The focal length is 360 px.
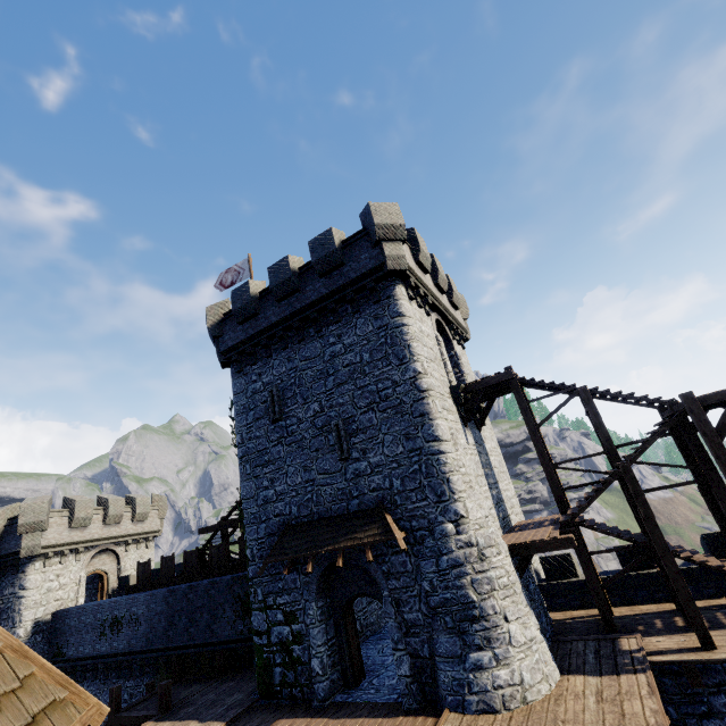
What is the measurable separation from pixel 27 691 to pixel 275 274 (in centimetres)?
1568

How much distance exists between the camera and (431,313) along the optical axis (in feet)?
58.9

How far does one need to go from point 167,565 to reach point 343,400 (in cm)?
1603

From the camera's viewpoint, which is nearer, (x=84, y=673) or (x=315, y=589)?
(x=315, y=589)

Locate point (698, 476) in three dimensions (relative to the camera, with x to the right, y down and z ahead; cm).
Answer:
(1241, 419, 1345)

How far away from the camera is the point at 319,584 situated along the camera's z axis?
13524 mm

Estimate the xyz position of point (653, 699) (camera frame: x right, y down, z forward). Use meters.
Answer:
(6.81, 7.86, 8.51)

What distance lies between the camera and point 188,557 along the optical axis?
811 inches

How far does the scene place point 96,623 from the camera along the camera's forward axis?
21.0 meters

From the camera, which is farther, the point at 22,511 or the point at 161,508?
the point at 161,508

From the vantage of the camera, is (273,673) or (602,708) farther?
(273,673)

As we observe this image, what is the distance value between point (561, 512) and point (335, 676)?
10073 mm

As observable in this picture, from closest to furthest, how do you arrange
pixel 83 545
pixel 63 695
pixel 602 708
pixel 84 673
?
pixel 63 695 → pixel 602 708 → pixel 84 673 → pixel 83 545

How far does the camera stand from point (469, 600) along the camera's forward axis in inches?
417

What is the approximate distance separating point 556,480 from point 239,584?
15.2 metres

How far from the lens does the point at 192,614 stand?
18.3 metres

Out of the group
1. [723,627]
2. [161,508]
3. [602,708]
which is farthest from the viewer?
[161,508]

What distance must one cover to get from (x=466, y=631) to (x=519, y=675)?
1.55m

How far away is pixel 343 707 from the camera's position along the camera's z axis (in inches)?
463

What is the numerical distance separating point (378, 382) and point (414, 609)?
7.56m

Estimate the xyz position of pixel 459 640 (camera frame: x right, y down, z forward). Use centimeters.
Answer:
(280, 803, 1056)

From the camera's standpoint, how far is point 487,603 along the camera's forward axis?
10456 mm

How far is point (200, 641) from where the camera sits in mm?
17705
